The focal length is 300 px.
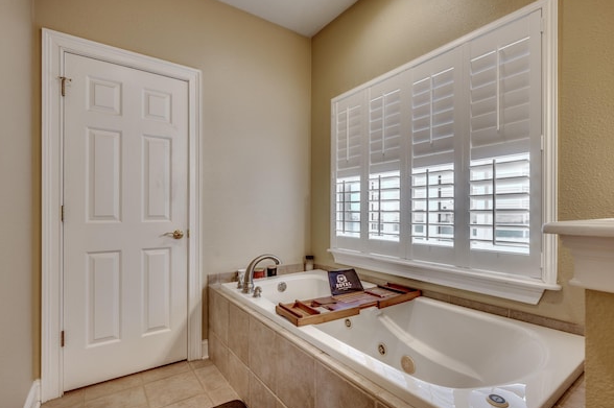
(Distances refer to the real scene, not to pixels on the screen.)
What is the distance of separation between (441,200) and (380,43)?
127cm

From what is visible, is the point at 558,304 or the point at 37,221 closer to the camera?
the point at 558,304

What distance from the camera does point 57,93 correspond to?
5.84 ft

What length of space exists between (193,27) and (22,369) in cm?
238

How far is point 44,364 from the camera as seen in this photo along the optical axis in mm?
1698

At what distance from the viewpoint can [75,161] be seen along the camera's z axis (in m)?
1.82

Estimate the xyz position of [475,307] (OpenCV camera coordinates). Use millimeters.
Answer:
(930, 571, 1629)

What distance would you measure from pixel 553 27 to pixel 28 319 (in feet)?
9.77

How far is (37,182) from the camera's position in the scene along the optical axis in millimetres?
1705

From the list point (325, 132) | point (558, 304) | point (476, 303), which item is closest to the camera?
point (558, 304)

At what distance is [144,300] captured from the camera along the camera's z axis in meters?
2.04

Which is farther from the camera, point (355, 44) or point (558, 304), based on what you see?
point (355, 44)

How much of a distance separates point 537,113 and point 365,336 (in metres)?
1.44

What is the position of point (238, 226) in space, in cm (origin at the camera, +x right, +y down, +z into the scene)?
(-56, 19, 244)

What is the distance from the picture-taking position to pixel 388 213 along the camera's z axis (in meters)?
2.08

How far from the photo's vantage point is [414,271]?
6.30 feet

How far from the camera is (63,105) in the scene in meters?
1.79

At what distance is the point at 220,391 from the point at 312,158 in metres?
2.00

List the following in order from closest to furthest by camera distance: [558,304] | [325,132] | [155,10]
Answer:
[558,304]
[155,10]
[325,132]

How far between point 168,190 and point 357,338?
1621 millimetres

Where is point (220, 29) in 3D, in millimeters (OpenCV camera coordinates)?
(-686, -1387, 2397)

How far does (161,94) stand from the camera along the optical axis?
213 centimetres

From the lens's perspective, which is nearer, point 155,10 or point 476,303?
point 476,303
